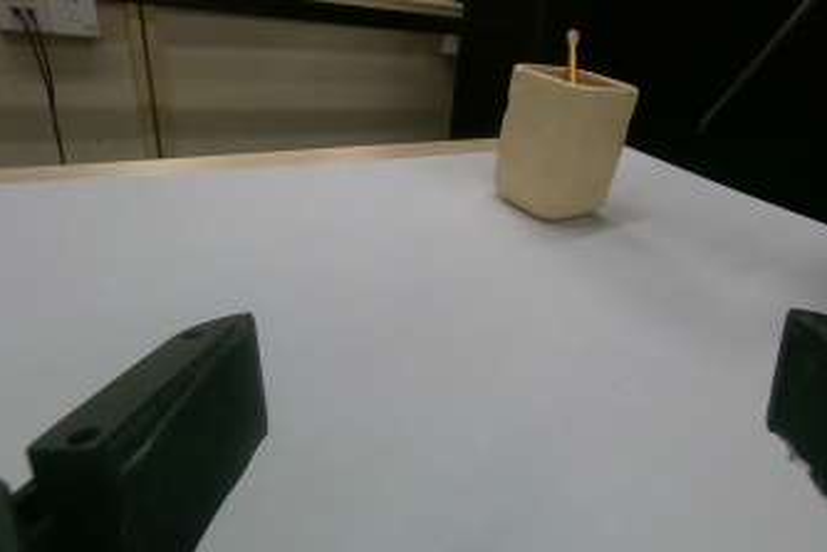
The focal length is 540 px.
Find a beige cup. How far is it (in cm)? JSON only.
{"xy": [563, 142], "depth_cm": 40.5}
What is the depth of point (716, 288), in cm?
39.1
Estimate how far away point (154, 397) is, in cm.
6.4
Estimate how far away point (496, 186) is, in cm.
46.6
